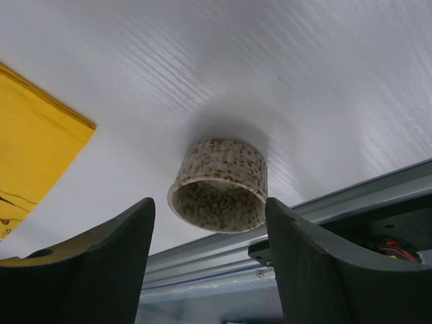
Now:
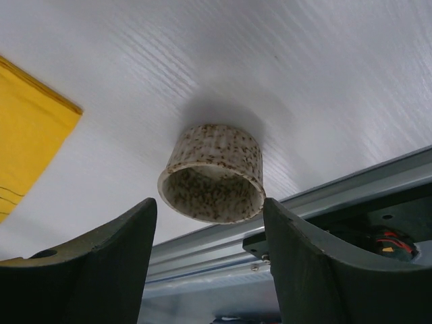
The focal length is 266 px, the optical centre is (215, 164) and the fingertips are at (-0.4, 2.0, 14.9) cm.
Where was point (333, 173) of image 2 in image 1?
[335, 184]
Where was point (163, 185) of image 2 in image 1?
[172, 197]
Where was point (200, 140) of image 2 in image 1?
[208, 155]
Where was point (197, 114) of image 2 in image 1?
[205, 129]
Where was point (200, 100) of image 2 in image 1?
[208, 116]
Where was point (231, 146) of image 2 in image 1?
[238, 160]
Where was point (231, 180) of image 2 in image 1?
[237, 190]
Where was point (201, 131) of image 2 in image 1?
[209, 146]
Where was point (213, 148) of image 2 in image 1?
[220, 162]
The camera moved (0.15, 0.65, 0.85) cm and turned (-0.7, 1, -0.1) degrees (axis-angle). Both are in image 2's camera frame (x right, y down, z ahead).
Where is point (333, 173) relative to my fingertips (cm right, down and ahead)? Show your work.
In image 1: (335, 184)
Lens distortion: small
Corrected for the turn = (335, 184) rotated by (0.7, -1, 0.1) degrees = (329, 181)
Disparity in y = 181 − 173 = 8 px, too small to triangulate
Depth ≈ 20.0 cm
Right of the camera = (x − centre x) × depth / focal length = (333 − 215) × 20.0 / 266 = 8.9 cm
Down from the camera = (y − centre y) × depth / focal length = (173 − 164) × 20.0 / 266 = 0.7 cm
From the fingertips = (right, down, depth) − fingertips = (8.9, 0.7, 20.0) − (-0.4, 2.0, 14.9) = (9.3, -1.3, 5.1) cm
Between the fingers? no
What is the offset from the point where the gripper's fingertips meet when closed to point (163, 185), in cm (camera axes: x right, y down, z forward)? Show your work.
In image 1: (172, 197)
Lens distortion: small
Corrected for the turn = (172, 197) rotated by (0.7, -1, 0.1) degrees = (167, 194)
Disparity in y = 194 − 185 = 9 px, too small to triangulate
Depth ≈ 17.2 cm
Right of the camera = (x − centre x) × depth / focal length = (163 − 215) × 17.2 / 266 = -3.4 cm
Down from the camera = (y − centre y) × depth / focal length = (185 − 164) × 17.2 / 266 = 1.4 cm
From the fingertips = (right, down, depth) − fingertips = (-3.4, 1.4, 17.2) − (-0.4, 2.0, 14.9) = (-3.0, -0.6, 2.3) cm
Between the fingers? no
